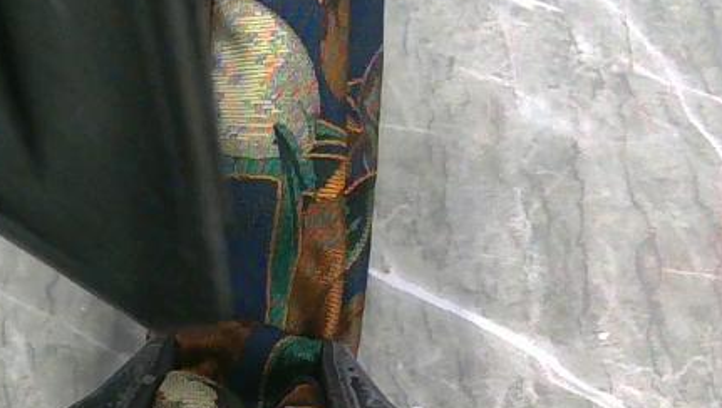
How far away does the unrolled strip located at (295, 84) sit from the point where this was shot? (Unit: mm) 155
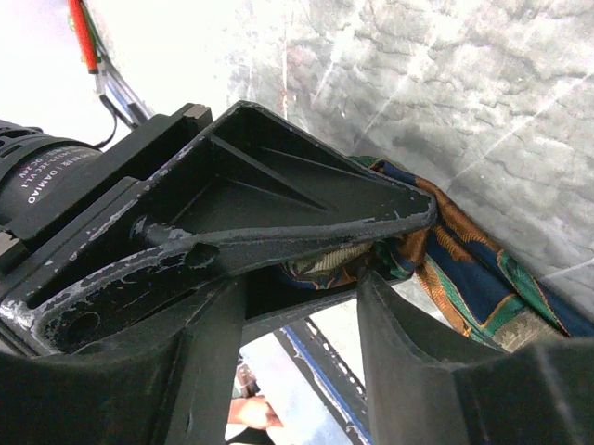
How far away does point (410, 251) sit from the point where this was shot? (Unit: mm) 145
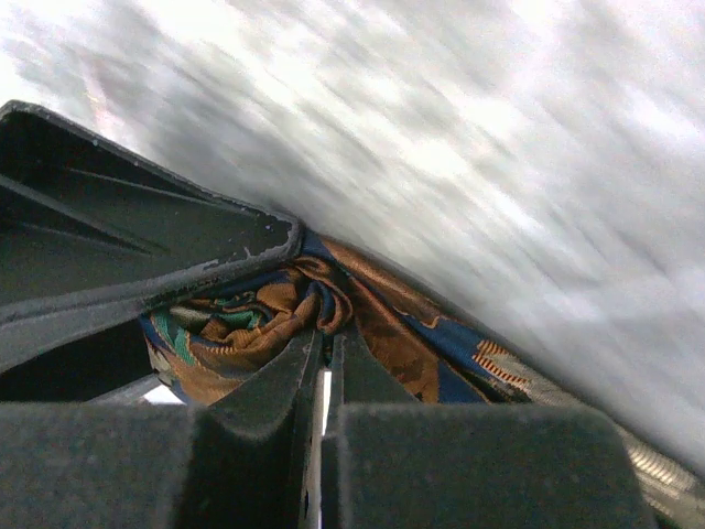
How far away does point (703, 427) sit from the point where this was shot? (Unit: mm) 94
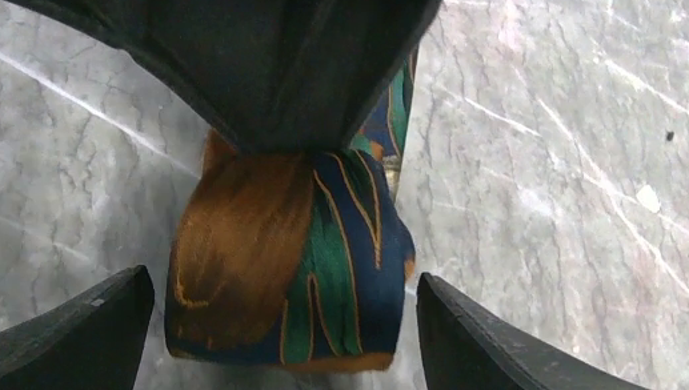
How far away does the roll located at (276, 268) sit from the point where this was shot? (Unit: mm) 125
